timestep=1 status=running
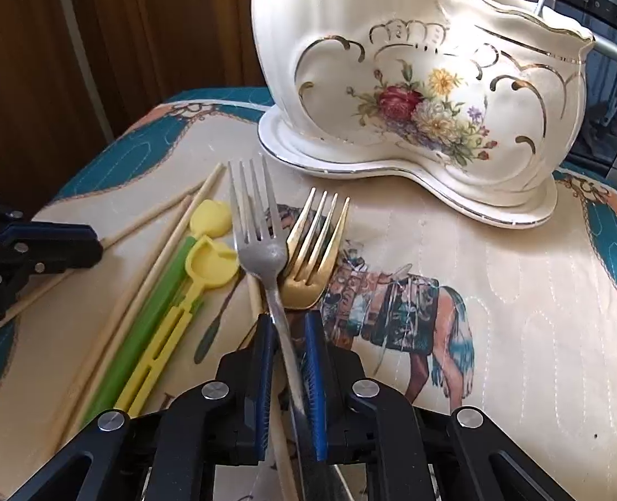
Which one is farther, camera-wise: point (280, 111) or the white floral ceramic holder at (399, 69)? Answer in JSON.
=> {"result": "point (280, 111)"}
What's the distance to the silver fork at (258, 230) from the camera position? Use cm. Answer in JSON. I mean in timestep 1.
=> {"result_cm": 16.6}
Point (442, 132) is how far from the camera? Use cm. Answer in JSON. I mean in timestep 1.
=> {"result_cm": 13.6}
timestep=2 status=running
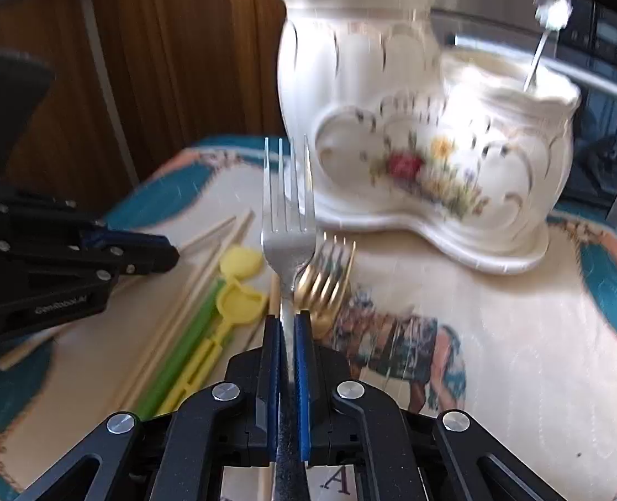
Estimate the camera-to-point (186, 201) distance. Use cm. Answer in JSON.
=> {"result_cm": 24.9}
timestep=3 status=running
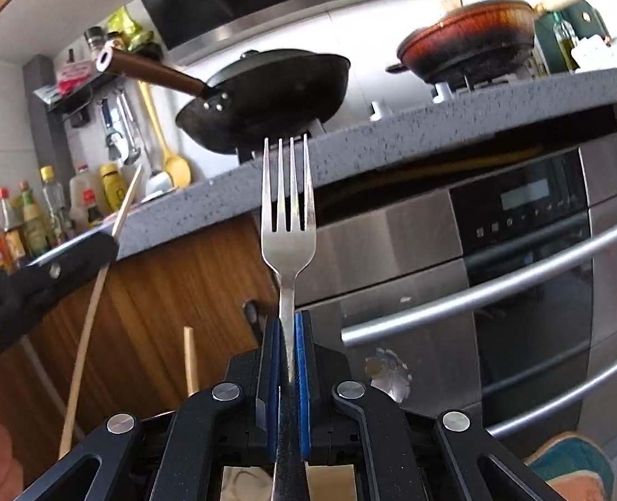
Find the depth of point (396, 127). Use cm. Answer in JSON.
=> {"result_cm": 28.8}
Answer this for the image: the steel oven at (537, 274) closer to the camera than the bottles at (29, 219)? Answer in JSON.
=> {"result": true}
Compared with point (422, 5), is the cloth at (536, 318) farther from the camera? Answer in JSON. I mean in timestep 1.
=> {"result": true}
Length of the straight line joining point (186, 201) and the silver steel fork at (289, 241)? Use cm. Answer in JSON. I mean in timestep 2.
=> {"result_cm": 14.9}
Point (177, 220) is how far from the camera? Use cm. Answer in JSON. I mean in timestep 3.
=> {"result_cm": 32.4}
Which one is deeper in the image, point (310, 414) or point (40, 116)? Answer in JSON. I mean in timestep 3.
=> {"result": "point (40, 116)"}
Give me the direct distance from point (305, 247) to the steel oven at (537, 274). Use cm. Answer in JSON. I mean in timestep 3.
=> {"result_cm": 28.2}
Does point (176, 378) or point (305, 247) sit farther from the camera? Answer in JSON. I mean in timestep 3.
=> {"result": "point (176, 378)"}
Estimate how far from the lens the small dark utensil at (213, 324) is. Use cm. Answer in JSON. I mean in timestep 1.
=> {"result_cm": 13.9}
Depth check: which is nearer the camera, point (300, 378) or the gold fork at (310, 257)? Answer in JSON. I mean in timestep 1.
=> {"result": "point (300, 378)"}
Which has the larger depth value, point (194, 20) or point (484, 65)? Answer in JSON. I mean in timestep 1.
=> {"result": "point (194, 20)"}
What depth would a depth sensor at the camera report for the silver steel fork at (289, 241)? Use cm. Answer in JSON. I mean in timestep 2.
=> {"result_cm": 13.2}
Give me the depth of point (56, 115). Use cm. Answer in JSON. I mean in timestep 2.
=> {"result_cm": 37.8}
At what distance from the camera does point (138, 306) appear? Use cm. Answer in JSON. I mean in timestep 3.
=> {"result_cm": 38.3}
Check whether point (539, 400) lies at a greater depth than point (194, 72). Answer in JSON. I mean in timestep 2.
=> {"result": false}
